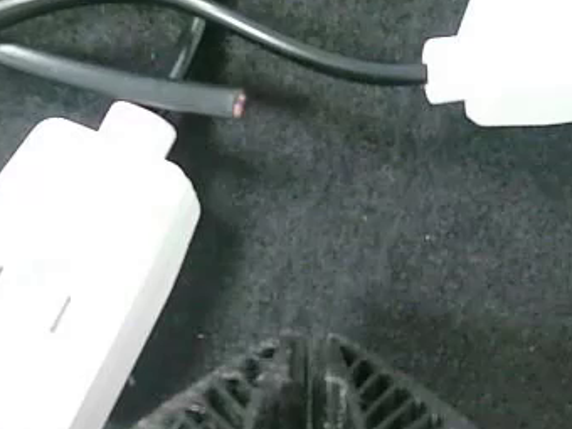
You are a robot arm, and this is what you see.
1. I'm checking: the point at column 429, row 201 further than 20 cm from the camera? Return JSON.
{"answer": false}
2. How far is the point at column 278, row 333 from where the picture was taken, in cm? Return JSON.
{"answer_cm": 13.3}
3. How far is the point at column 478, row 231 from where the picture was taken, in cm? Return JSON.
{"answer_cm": 13.2}
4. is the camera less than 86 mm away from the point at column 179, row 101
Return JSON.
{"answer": false}
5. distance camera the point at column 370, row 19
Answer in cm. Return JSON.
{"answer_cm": 13.8}
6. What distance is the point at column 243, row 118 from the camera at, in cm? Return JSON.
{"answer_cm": 14.0}
